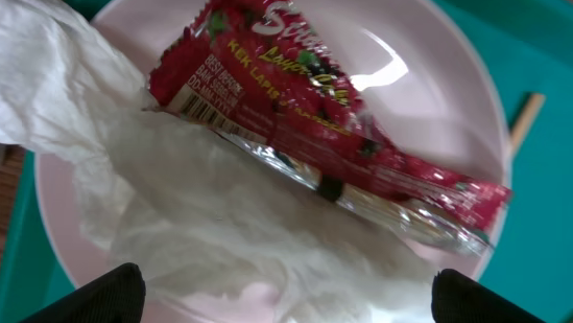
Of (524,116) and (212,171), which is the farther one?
(524,116)

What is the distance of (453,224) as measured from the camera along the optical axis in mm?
121

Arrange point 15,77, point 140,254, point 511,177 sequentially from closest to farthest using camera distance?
1. point 15,77
2. point 140,254
3. point 511,177

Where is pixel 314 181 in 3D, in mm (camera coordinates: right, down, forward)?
(9, 7, 114)

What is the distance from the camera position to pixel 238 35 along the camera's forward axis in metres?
0.115

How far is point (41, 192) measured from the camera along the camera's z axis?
0.431ft

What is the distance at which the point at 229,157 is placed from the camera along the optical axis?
0.360 feet

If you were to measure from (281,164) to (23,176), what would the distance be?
11.2 centimetres

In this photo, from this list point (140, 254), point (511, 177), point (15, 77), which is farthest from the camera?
point (511, 177)

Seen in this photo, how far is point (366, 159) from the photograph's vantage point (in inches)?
4.84

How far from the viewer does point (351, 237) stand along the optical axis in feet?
0.379

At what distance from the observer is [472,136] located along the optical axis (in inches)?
5.17

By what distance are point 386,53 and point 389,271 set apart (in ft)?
0.269

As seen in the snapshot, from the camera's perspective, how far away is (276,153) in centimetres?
11.4

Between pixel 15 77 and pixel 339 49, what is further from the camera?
pixel 339 49

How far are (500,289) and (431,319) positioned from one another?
0.079 m

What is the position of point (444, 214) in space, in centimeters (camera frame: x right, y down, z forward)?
(5.7, 1.9, 12.1)

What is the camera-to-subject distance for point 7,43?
103 mm

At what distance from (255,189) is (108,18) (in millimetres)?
77

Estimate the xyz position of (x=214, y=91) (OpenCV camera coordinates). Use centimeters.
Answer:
(-2.5, -2.4, 11.7)

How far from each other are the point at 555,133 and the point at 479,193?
6.1 cm

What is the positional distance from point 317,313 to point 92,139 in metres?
0.104

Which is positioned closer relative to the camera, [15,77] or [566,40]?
[15,77]
